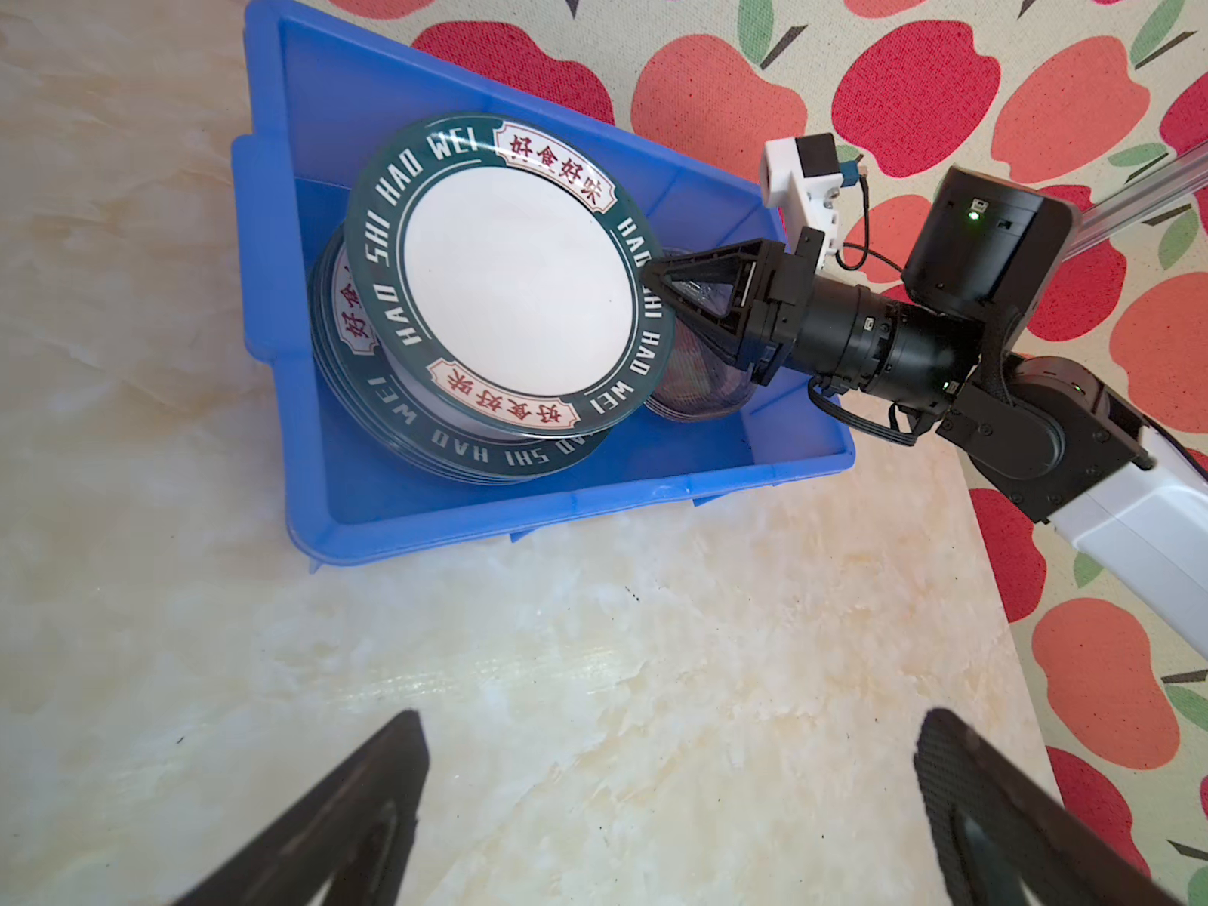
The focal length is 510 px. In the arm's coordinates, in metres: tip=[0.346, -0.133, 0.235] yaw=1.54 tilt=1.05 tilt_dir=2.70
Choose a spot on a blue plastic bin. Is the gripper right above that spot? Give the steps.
Blue plastic bin: at (346, 86)
Going straight down, the gripper lands at: (416, 720)
Error right in the image ~ -0.106 m
Error up in the image ~ 0.276 m
Image right, in the arm's axes = (cos(yaw), sin(yaw)) = (cos(1.54), sin(1.54)) = (0.031, 1.000)
Image up, in the arm's axes = (-sin(yaw), cos(yaw)) = (-1.000, 0.031)
Move = error right * image right + error up * image up = -0.106 * (0.031, 1.000) + 0.276 * (-1.000, 0.031) = (-0.279, -0.097) m
Target = tip + move = (0.346, -0.133) + (-0.279, -0.097) = (0.067, -0.230) m
Distance to move = sqrt((-0.279)**2 + (-0.097)**2) = 0.295 m
Lined up (within 0.02 m)? 0.295 >= 0.02, so no
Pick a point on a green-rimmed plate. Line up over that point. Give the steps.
Green-rimmed plate: at (497, 237)
Going straight down, the gripper lands at: (416, 720)
Error right in the image ~ -0.019 m, ignoring height (the point only appears right of the landing spot because of the viewpoint)
Error up in the image ~ 0.233 m
Image right, in the arm's axes = (cos(yaw), sin(yaw)) = (cos(1.54), sin(1.54)) = (0.031, 1.000)
Image up, in the arm's axes = (-sin(yaw), cos(yaw)) = (-1.000, 0.031)
Move = error right * image right + error up * image up = -0.019 * (0.031, 1.000) + 0.233 * (-1.000, 0.031) = (-0.234, -0.012) m
Target = tip + move = (0.346, -0.133) + (-0.234, -0.012) = (0.112, -0.145) m
Distance to move = sqrt((-0.234)**2 + (-0.012)**2) = 0.234 m
Lined up before the move (within 0.02 m)? 0.234 >= 0.02, so no
